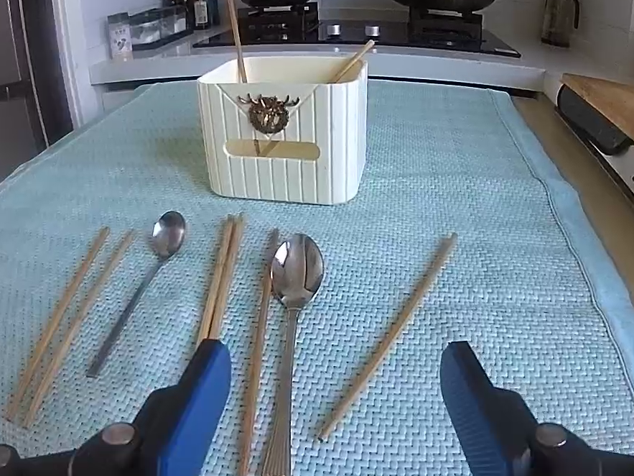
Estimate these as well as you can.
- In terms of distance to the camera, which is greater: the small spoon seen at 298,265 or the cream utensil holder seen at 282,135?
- the cream utensil holder
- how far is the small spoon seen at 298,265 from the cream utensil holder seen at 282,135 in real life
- It comes to 13.9 cm.
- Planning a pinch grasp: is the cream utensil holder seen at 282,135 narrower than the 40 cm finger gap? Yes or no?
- Yes
